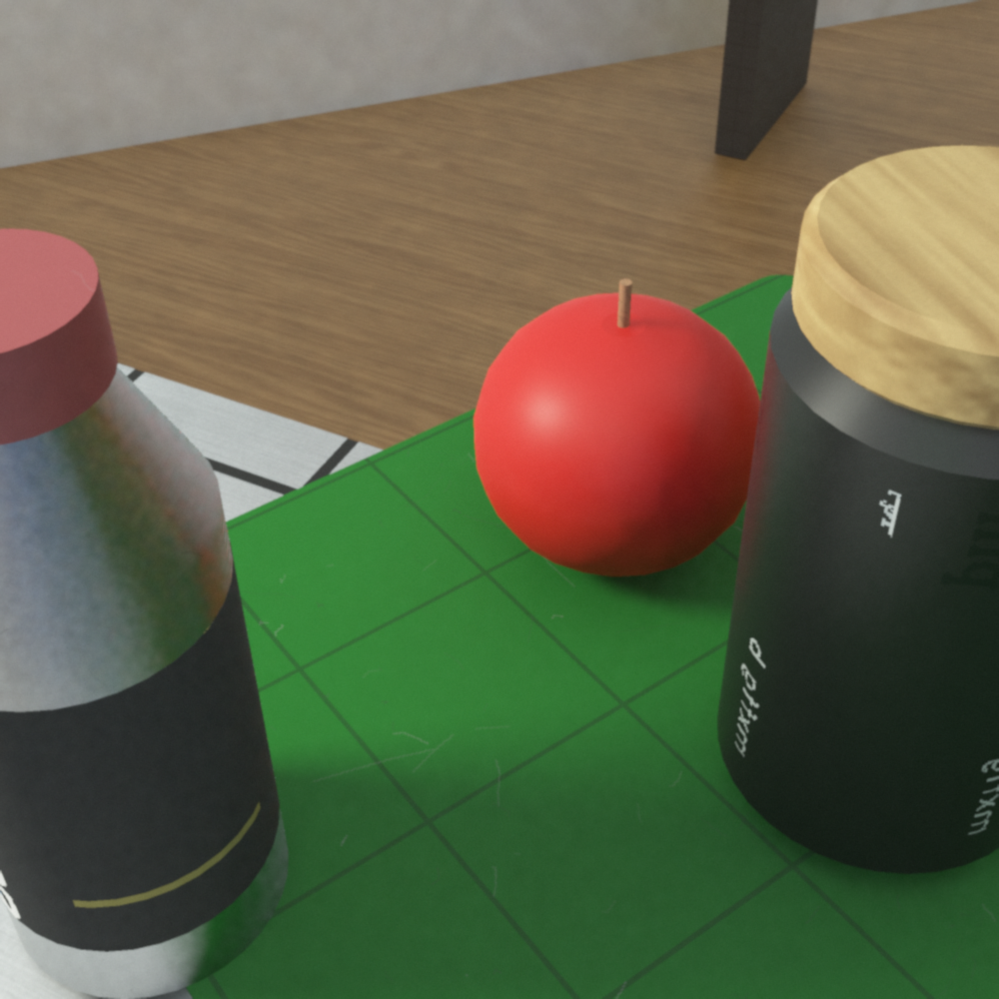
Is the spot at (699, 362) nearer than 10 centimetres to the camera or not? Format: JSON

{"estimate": false}

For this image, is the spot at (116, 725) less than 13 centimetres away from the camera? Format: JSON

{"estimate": false}

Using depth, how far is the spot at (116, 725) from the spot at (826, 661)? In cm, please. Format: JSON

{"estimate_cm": 10.9}

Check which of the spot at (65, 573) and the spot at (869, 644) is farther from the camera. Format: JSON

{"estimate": "spot at (869, 644)"}

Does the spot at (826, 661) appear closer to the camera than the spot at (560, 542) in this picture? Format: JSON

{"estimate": true}

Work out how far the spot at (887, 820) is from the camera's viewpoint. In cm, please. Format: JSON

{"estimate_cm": 24.1}

